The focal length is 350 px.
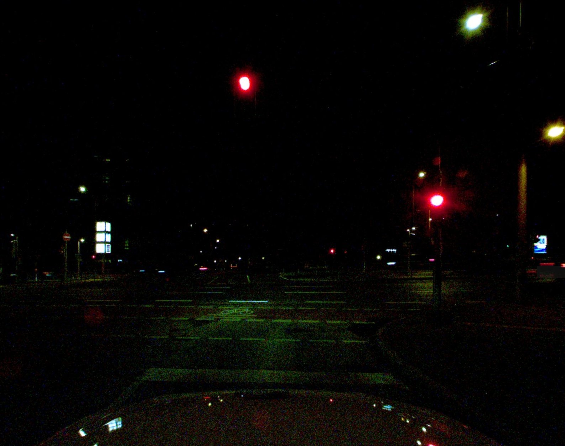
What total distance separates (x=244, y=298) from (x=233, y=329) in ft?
20.9

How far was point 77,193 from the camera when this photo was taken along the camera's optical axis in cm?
5835

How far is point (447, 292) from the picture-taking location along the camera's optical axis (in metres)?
16.2

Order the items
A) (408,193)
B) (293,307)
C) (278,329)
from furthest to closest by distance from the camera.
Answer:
(408,193) → (293,307) → (278,329)

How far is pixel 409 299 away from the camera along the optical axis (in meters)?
13.9

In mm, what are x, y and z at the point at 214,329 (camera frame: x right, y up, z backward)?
(-1580, -2415, -7685)

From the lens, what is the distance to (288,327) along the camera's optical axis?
26.1ft

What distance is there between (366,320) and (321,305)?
10.4 ft

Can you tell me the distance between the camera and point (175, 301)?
12.9 metres

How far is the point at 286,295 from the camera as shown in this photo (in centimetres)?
1529

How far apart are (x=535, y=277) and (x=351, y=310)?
9486mm

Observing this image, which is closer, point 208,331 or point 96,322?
point 208,331

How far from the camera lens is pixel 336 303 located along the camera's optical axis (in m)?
12.7

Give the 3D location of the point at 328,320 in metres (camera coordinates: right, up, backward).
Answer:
(1.18, -2.52, -8.91)

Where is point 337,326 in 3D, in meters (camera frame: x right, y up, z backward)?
(1.29, -2.45, -8.13)

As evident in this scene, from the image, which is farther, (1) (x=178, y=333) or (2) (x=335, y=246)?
(2) (x=335, y=246)

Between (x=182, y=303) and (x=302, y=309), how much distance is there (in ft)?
14.9

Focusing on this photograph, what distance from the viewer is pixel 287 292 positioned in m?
16.6

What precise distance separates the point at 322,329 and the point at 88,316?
6.46 m

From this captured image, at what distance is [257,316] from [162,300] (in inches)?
212

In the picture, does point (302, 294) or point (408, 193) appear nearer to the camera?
point (302, 294)

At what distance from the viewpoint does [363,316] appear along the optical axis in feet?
31.9

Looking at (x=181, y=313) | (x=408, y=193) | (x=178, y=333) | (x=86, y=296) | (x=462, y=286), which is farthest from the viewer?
(x=408, y=193)
